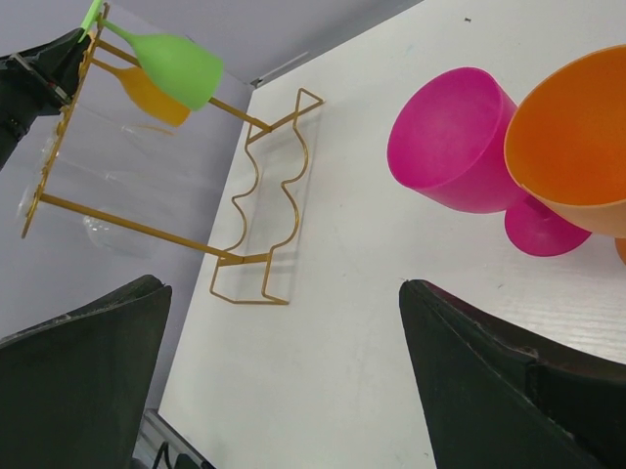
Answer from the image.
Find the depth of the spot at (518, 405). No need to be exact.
approx. 3in

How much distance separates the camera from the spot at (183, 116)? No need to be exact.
approx. 23in

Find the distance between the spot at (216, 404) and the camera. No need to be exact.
approx. 26in

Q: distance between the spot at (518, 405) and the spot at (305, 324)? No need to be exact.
approx. 19in

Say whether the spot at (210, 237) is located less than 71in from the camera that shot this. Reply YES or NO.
YES

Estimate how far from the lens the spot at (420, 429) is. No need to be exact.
approx. 16in

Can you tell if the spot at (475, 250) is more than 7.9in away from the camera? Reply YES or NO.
YES

